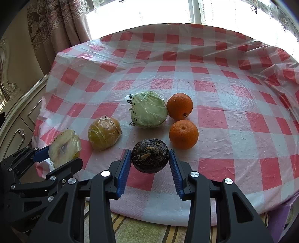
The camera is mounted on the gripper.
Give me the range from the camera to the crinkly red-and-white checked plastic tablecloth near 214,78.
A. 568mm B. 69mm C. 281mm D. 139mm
C. 281mm
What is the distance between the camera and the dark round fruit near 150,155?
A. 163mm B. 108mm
B. 108mm
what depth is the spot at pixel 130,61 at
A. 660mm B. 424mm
B. 424mm
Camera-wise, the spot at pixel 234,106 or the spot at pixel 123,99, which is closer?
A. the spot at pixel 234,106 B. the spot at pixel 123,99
A. the spot at pixel 234,106
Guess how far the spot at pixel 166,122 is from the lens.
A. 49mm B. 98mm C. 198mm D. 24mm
C. 198mm
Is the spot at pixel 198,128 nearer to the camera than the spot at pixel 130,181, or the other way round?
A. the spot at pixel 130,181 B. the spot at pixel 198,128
A. the spot at pixel 130,181
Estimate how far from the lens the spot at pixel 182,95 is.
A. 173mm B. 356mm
A. 173mm
